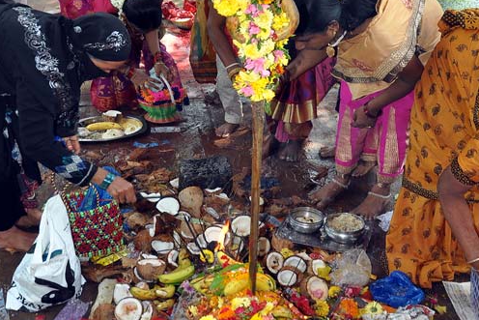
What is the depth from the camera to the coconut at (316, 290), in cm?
285.7
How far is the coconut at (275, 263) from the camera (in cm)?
306.8
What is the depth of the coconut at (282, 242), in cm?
320.5
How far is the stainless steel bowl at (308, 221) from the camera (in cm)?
338.1
